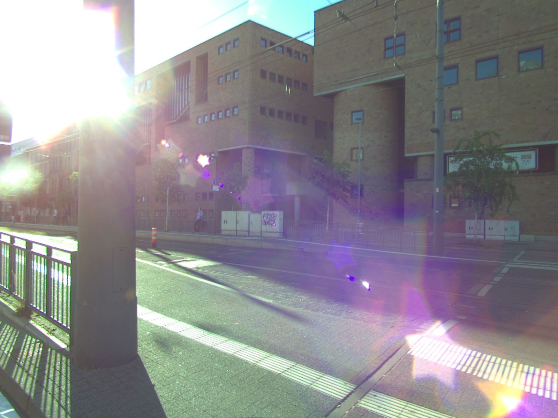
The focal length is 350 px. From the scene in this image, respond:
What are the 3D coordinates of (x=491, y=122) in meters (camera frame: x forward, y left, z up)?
(26.40, -15.39, 6.13)

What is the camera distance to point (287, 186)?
38.6 meters

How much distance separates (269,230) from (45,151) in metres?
73.7

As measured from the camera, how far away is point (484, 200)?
70.1ft

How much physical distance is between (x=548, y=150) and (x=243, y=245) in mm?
24712

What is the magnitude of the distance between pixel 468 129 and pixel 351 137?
361 inches

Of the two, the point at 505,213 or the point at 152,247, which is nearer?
the point at 152,247

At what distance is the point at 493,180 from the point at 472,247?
3939 mm

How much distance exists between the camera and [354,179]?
31984 mm

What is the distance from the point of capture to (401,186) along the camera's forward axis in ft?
120

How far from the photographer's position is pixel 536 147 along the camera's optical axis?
25454 millimetres

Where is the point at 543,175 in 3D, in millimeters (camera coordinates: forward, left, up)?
(24684, -17705, 2229)

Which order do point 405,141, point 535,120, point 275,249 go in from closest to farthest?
1. point 275,249
2. point 535,120
3. point 405,141

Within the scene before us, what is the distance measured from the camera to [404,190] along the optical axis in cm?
3634

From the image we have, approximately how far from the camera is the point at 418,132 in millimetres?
29112

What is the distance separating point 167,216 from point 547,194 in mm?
37799

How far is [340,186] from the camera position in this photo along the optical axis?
27.5 meters

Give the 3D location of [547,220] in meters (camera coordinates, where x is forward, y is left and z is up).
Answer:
(24.56, -17.86, -0.75)

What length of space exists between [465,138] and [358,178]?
8.63m

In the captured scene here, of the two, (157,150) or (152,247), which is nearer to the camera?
(152,247)

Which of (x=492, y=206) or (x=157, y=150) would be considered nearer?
(x=492, y=206)

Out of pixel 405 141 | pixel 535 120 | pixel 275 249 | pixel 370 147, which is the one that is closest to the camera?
pixel 275 249

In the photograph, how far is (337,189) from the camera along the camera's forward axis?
2637 centimetres
